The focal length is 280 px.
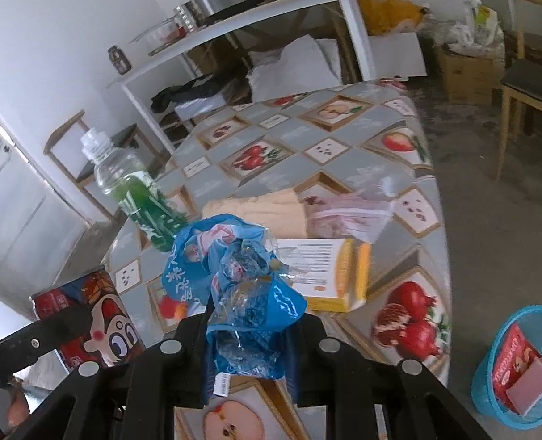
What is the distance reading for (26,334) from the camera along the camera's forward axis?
0.316 feet

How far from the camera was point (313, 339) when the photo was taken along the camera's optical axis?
0.262ft

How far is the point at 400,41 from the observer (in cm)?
124.1

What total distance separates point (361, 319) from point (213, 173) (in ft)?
1.361

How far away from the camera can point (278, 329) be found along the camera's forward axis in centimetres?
8.3

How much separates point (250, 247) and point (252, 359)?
0.133 ft

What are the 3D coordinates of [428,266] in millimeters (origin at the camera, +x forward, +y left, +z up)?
(264, -174, -50)

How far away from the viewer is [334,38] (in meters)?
1.297

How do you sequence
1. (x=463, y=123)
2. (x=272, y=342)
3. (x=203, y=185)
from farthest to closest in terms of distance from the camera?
1. (x=463, y=123)
2. (x=203, y=185)
3. (x=272, y=342)

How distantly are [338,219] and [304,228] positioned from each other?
4.2 cm

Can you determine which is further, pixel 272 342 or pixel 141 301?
pixel 141 301

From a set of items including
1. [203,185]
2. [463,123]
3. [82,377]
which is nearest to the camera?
[82,377]

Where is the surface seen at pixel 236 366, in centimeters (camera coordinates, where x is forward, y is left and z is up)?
(8.5, 1.1, -5.0)

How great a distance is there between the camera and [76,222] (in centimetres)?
164.4

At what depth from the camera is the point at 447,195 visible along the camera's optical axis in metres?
0.855

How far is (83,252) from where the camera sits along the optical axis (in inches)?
60.72

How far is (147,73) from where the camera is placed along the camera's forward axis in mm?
1692

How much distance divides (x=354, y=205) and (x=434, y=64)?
1611 mm

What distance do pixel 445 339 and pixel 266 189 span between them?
34.5 centimetres

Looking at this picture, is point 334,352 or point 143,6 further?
point 143,6

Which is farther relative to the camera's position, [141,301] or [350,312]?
[141,301]

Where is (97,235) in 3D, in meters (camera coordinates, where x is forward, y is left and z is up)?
(1.594, 1.167, -0.100)

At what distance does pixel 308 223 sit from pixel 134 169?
9.40 inches
